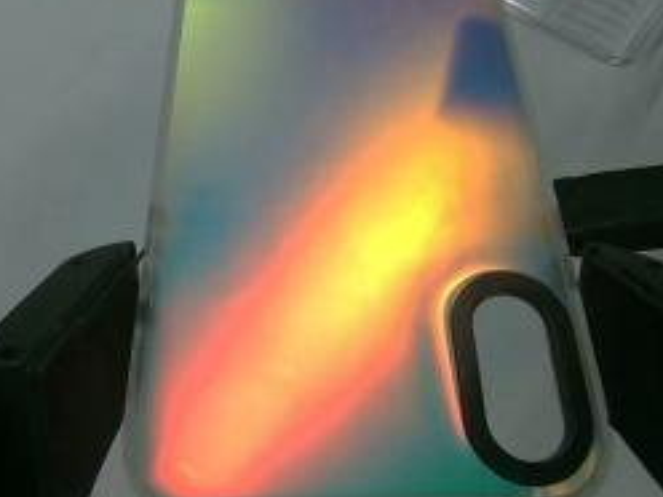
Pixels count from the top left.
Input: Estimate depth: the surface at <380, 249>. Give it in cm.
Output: 8.8 cm
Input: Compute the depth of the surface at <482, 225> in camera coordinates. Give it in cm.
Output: 9.1 cm
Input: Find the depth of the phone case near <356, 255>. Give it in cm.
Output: 8.8 cm
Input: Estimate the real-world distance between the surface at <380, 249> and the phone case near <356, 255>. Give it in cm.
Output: 0.4 cm
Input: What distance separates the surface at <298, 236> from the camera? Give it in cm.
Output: 8.9 cm
